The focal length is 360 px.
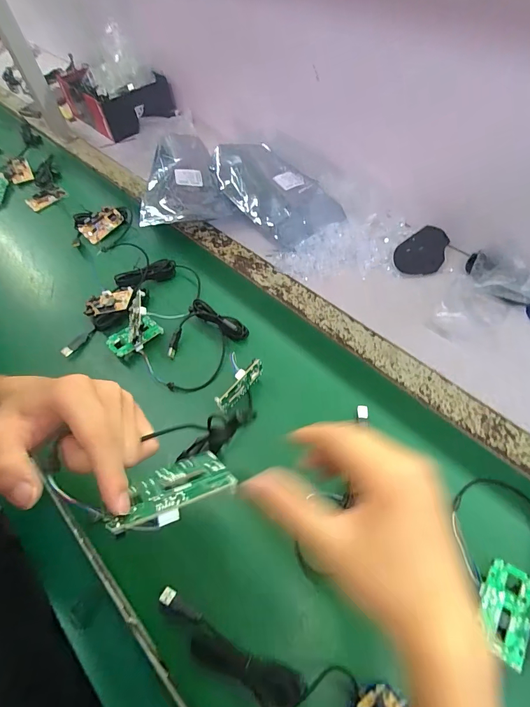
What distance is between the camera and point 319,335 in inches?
21.71

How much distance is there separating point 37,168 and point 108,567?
0.945m

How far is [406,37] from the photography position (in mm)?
584

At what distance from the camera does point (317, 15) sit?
673mm

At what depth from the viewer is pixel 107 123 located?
985 millimetres

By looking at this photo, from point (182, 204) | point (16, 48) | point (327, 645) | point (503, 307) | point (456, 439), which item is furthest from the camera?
point (16, 48)

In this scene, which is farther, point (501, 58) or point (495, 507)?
point (501, 58)

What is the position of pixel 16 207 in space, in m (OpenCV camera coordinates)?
(-0.571, -0.337, 0.840)

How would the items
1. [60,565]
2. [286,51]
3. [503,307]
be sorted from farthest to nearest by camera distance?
[286,51]
[503,307]
[60,565]

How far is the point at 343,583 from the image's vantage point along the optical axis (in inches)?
7.86

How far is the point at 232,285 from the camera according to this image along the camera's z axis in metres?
0.631

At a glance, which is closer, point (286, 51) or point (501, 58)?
point (501, 58)

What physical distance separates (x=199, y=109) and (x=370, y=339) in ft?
3.702

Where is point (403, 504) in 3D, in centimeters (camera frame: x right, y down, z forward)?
(7.6, 8.3, 20.1)

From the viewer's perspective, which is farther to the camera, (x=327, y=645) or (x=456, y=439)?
(x=456, y=439)

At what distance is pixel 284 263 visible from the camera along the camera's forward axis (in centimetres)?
63.4

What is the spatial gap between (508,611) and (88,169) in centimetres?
111.7

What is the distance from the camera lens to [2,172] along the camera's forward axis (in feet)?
2.935

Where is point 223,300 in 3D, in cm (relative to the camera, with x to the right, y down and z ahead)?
(-7.1, -9.1, 62.1)

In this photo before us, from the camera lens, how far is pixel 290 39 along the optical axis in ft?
2.484

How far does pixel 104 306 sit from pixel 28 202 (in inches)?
17.74

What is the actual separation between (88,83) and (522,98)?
3.436ft

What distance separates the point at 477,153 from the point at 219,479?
69.3 cm
